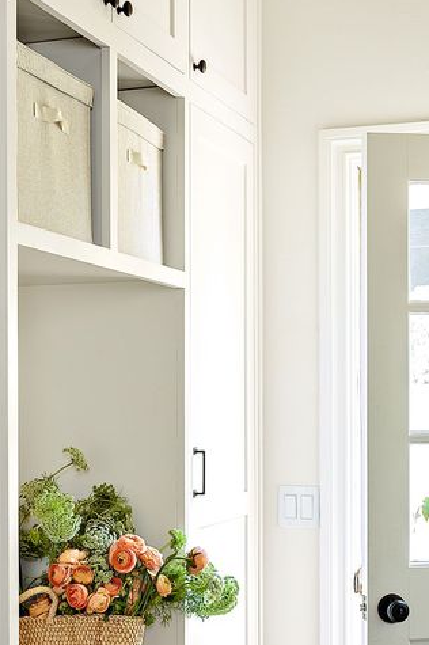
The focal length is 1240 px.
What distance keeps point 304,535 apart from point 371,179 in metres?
1.01

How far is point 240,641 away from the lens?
3241 millimetres

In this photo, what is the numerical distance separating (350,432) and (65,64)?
1.41m

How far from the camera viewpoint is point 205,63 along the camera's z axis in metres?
3.03

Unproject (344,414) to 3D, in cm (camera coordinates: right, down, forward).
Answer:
(35, 25, 343)

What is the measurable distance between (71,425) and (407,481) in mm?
820

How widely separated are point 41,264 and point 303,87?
1388mm

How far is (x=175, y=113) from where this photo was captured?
9.45 ft

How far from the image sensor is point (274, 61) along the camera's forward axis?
3559 millimetres

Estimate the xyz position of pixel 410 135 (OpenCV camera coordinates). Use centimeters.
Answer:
(47, -45, 306)

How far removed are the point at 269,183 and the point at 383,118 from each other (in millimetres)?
352

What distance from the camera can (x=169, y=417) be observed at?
2809mm

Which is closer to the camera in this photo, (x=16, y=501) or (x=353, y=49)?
(x=16, y=501)

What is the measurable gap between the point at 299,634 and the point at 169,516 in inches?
33.0

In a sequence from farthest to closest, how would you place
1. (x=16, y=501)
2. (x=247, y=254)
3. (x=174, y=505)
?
(x=247, y=254), (x=174, y=505), (x=16, y=501)

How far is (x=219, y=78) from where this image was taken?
10.4ft

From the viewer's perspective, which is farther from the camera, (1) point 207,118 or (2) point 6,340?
(1) point 207,118

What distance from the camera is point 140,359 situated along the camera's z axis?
2843mm

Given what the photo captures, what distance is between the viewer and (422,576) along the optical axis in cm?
300

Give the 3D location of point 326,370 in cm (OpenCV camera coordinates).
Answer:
(31, 13, 345)

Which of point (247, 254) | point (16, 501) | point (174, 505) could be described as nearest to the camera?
point (16, 501)

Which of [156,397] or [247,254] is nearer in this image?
[156,397]

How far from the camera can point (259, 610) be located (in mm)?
3422
